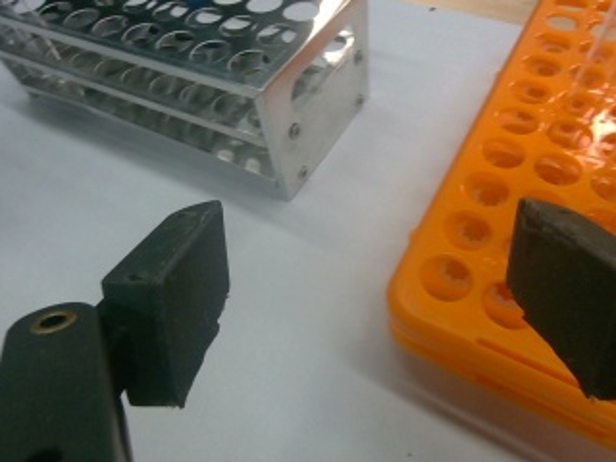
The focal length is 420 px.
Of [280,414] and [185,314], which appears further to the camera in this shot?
[280,414]

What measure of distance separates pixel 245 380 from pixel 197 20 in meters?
0.180

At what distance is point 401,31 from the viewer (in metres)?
0.322

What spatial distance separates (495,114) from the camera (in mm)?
187

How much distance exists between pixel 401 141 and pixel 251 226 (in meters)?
0.105

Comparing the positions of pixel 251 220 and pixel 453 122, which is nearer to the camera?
pixel 251 220

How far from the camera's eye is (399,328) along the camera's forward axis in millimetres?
144

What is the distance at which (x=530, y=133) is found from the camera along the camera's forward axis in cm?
17.7

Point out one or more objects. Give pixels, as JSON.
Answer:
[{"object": "orange rack", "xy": [586, 203]}]

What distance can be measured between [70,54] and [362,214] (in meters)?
0.211

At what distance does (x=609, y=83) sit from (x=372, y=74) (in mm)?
151

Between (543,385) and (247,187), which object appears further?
(247,187)

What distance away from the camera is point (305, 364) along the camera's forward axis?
0.602ft

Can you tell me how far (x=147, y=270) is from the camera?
0.074 metres

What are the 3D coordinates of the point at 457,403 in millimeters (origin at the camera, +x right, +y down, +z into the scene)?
(60, 70, 165)

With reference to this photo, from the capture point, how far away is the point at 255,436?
0.557 ft

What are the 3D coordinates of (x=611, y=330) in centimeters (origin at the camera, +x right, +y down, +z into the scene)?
(5.0, 1.6, 6.5)

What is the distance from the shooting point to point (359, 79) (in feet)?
0.850
